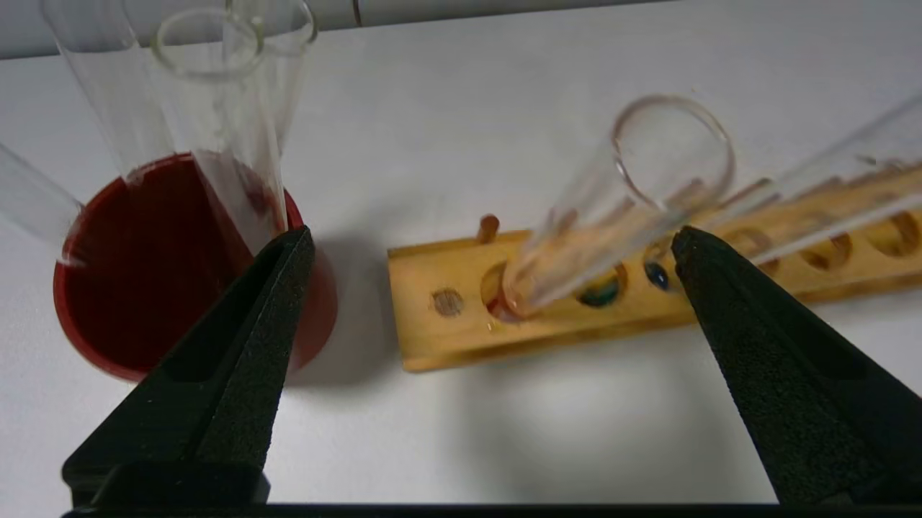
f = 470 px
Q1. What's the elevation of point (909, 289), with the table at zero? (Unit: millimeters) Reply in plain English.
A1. Its height is 0 mm.

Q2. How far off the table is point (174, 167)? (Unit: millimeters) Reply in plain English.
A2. It's 90 mm up.

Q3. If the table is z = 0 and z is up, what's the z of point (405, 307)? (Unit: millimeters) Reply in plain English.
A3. Its height is 88 mm.

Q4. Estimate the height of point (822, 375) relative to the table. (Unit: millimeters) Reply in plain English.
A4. Its height is 169 mm.

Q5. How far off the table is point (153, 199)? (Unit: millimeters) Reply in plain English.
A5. Its height is 82 mm.

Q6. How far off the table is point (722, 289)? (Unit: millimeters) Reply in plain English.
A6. It's 148 mm up.

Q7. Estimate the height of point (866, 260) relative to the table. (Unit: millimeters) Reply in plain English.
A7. Its height is 85 mm.

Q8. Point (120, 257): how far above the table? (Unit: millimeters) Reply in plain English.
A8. It's 75 mm up.

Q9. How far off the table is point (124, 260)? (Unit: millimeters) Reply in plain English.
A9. It's 73 mm up.

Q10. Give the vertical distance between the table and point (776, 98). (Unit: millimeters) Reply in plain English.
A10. Its height is 0 mm.

